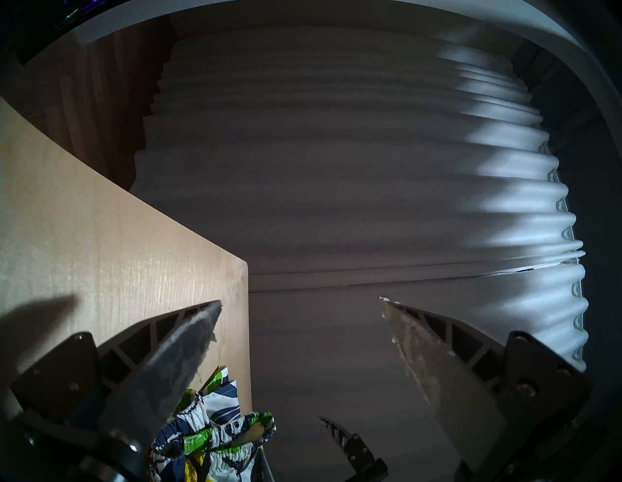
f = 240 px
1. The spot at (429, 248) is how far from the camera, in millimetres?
1152 mm.
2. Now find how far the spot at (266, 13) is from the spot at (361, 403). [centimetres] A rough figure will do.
roughly 235 cm
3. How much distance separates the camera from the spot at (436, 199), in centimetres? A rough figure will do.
It's 121 cm away.
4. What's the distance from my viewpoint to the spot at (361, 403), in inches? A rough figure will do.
About 39 in from the camera.
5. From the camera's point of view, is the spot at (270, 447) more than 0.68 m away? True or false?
true
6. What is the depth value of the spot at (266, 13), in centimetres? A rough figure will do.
That's 135 cm.
